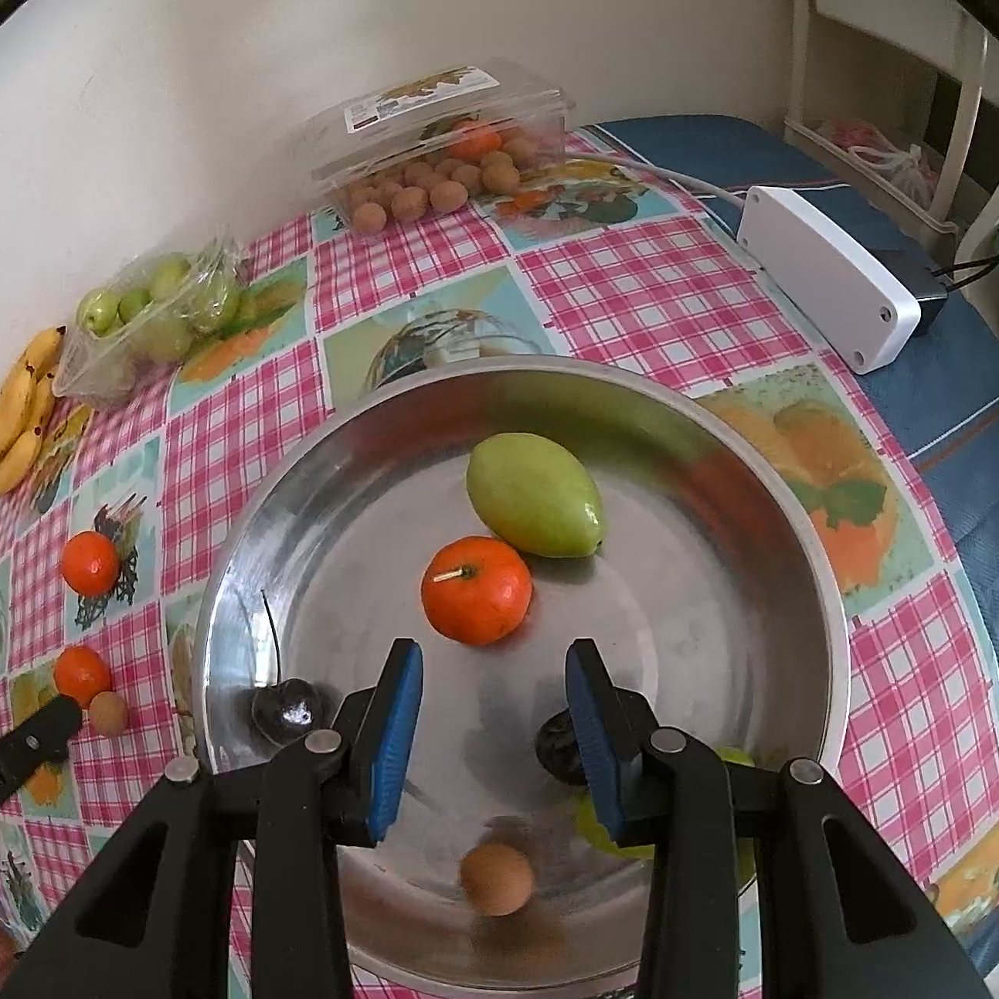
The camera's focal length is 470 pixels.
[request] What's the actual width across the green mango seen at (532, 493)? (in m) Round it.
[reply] 0.04 m.
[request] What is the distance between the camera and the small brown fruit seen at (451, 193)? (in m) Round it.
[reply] 0.26 m.
